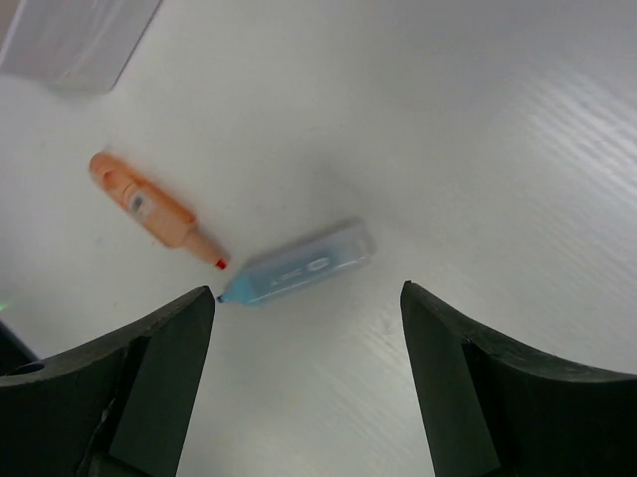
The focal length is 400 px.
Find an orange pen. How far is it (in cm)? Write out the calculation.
Position in the image: (162, 216)
Edge pixels: (146, 229), (170, 197)
Size in pixels = √((170 − 146)² + (229 − 197)²) = 40 px
True size ≈ 2.6 cm
Distance = focal length × true size / size in pixels = 400 × 2.6 / 40 = 26.0 cm
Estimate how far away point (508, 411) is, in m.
0.066
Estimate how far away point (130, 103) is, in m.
0.251
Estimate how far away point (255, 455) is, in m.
0.274
